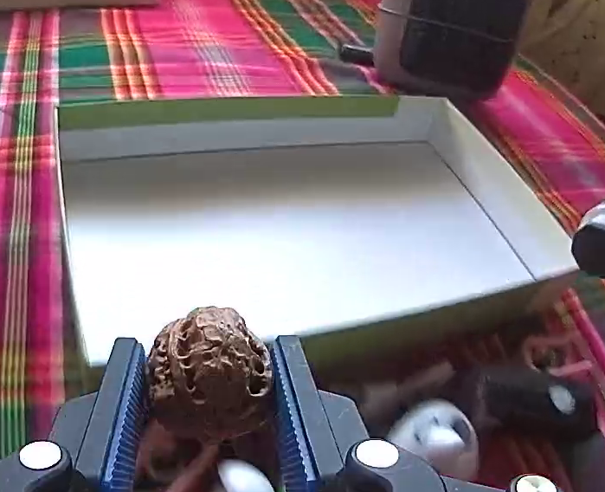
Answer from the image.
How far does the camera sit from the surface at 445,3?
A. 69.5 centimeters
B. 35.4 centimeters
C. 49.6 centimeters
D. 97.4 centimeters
B.

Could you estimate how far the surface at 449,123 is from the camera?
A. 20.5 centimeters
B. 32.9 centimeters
B.

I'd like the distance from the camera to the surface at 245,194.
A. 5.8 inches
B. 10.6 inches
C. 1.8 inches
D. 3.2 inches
B.

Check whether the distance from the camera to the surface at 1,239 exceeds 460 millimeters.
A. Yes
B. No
B.

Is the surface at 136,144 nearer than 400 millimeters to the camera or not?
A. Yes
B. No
A.

